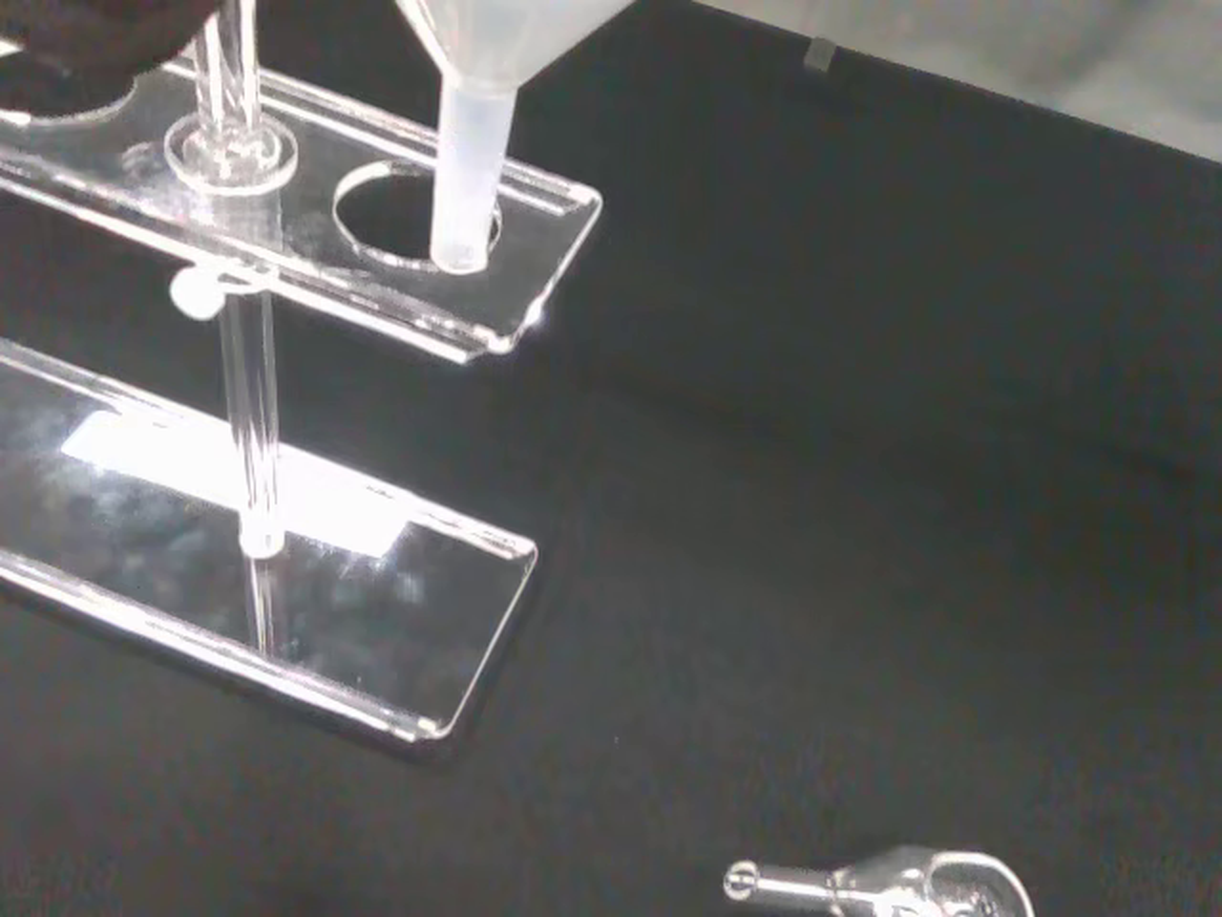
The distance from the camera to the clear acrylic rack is 0.453 m.
